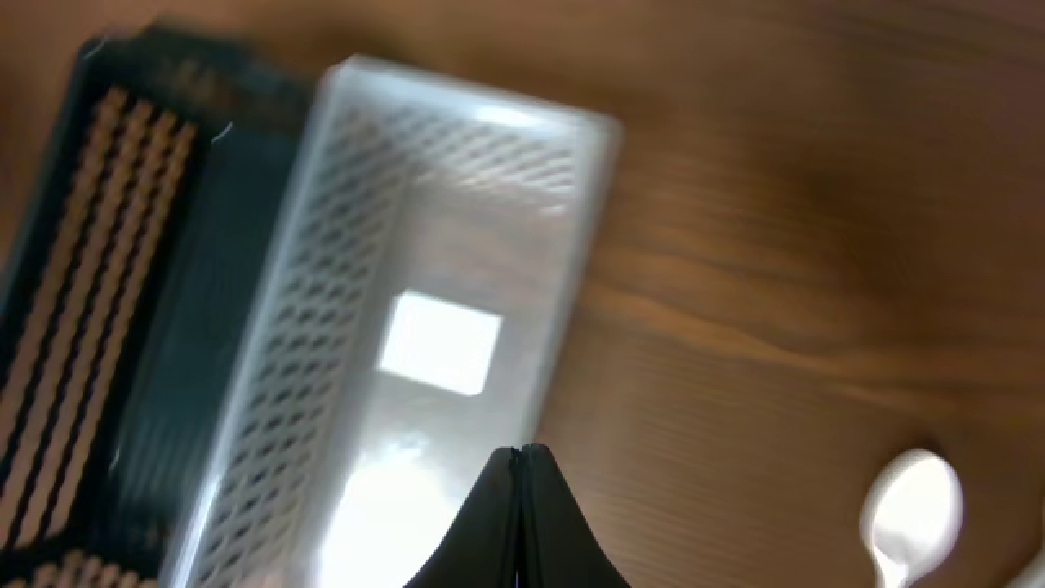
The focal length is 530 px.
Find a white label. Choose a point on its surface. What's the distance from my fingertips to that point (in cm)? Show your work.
Where the fingertips would meet: at (516, 486), depth ≈ 9.5 cm
White label: at (441, 342), depth ≈ 30.1 cm
Forward = object depth − fingertip depth = 30.1 − 9.5 = 20.6 cm
Right of the fingertips ≈ -4.3 cm
Down from the fingertips ≈ -0.6 cm
Straight-line distance = √(forward² + right² + down²) = √(20.6² + (-4.3)² + (-0.6)²) = 21.1 cm
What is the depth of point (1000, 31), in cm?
28.2
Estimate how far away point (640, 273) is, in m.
0.294
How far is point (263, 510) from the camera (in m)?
0.262
